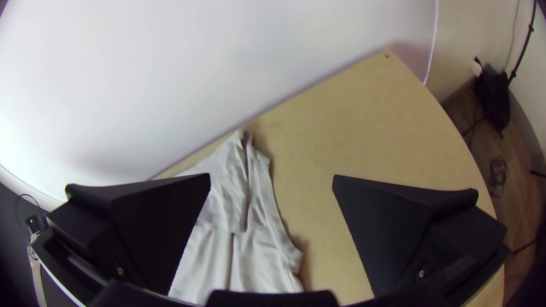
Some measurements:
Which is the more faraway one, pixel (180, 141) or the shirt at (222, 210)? pixel (180, 141)
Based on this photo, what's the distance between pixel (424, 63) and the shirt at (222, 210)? 71.6 centimeters
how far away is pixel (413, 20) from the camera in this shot 33.3 centimeters
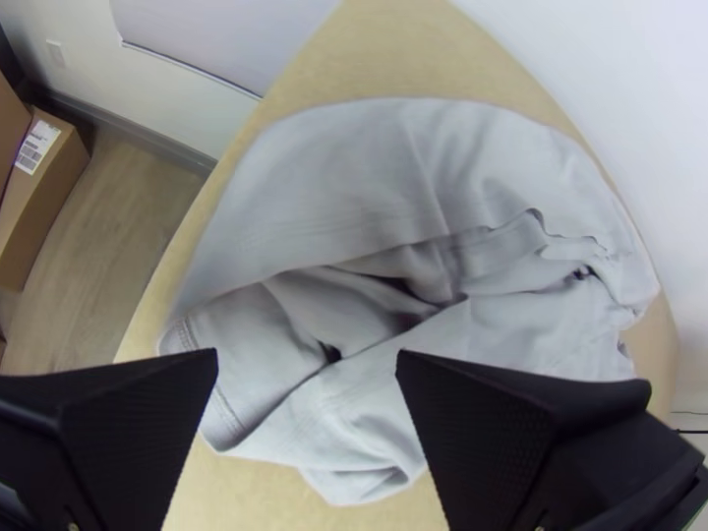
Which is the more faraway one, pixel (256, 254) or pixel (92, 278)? pixel (92, 278)
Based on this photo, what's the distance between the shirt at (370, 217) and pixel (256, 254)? 5.0 centimeters
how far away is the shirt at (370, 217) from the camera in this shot 14.3 centimeters
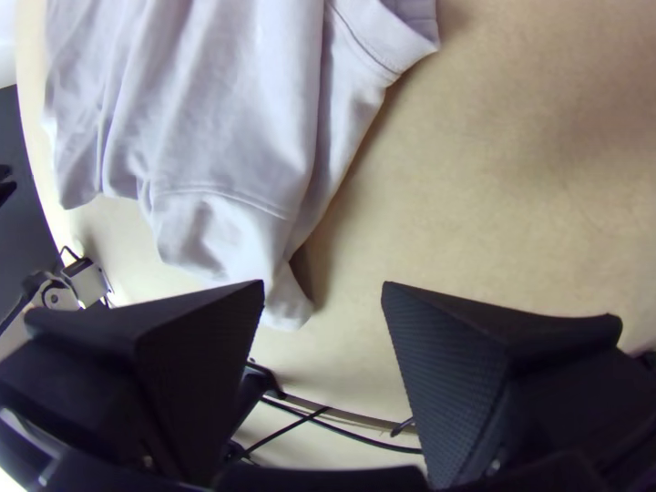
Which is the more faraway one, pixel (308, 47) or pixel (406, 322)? pixel (308, 47)
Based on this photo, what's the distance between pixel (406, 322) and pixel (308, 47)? 11.9 centimeters
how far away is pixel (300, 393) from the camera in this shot 29.2 centimeters
